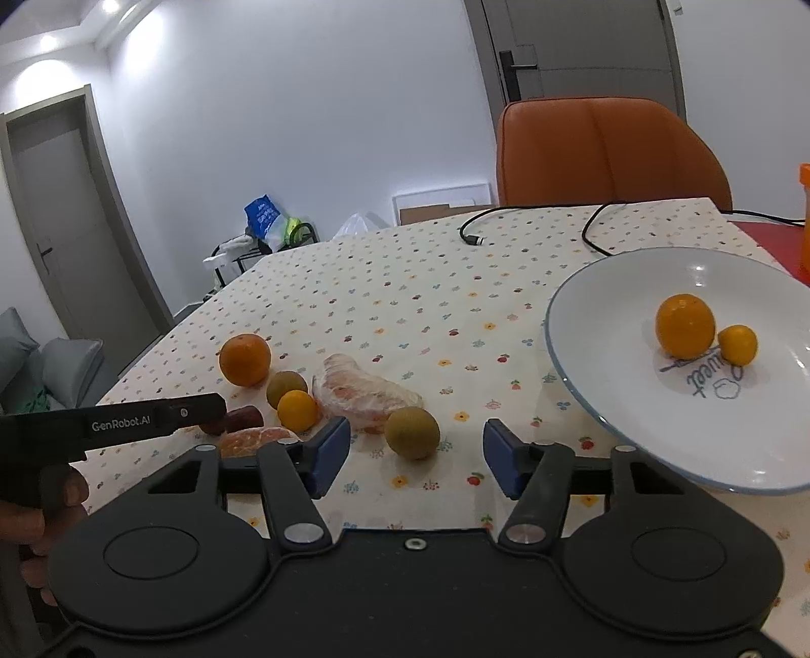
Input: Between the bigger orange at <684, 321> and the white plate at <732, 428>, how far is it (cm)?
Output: Roughly 6.5 centimeters.
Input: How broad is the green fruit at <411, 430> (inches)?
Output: About 1.1 inches, judging by the image.
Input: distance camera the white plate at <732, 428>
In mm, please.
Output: The depth is 135 millimeters.
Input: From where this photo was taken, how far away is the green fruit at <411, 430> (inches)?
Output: Its depth is about 6.8 inches.
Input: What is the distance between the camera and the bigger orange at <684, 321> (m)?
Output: Estimated at 0.169 meters.
